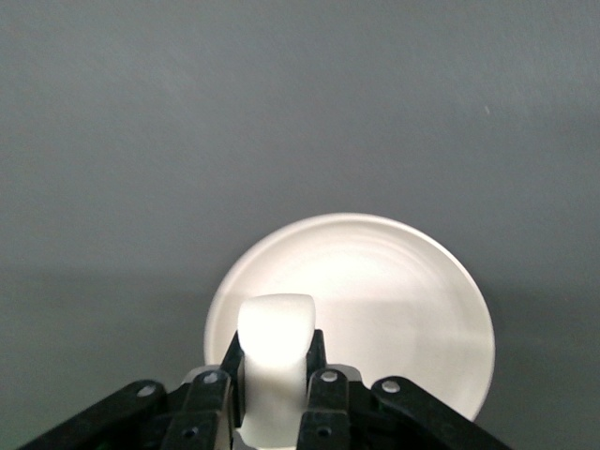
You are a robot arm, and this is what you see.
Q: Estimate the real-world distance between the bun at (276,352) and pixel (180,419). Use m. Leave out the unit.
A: 0.043
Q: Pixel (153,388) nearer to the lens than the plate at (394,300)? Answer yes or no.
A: yes
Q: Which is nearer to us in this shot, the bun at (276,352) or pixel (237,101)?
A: bun at (276,352)
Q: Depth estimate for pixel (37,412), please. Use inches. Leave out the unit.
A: 11.9
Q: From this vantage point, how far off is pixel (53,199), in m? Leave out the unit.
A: 0.274
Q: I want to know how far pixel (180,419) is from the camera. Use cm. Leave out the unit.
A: 9.2
